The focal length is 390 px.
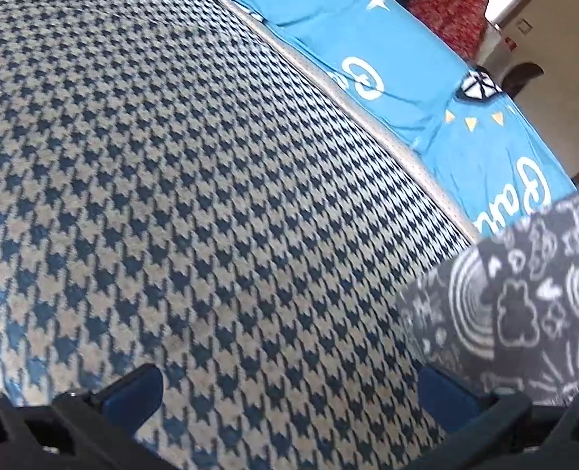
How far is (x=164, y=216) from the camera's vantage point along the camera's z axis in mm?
273

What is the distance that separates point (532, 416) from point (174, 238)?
0.785 feet

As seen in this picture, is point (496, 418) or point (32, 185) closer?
point (496, 418)

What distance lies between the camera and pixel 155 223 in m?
0.263

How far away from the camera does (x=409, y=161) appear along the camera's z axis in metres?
0.528

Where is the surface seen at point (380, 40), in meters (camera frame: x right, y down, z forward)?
(0.135, -0.296, 0.533)

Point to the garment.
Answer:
(561, 292)

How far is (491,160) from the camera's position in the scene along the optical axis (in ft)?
1.654

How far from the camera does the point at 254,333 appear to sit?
25.2 centimetres

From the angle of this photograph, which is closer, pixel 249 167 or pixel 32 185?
pixel 32 185

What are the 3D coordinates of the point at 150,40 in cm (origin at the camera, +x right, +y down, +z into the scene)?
(-16.4, -23.5, 40.9)

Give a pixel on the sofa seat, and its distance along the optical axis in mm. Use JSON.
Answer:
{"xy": [134, 165], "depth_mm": 284}

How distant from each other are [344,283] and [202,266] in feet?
0.427

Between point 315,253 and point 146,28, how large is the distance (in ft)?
1.143

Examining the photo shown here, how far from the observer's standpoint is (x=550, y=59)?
125.41 inches

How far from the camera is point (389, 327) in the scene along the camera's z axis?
1.085ft

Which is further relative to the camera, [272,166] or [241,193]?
[272,166]

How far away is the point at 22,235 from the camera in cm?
20.2

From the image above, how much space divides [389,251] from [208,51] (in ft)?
1.073
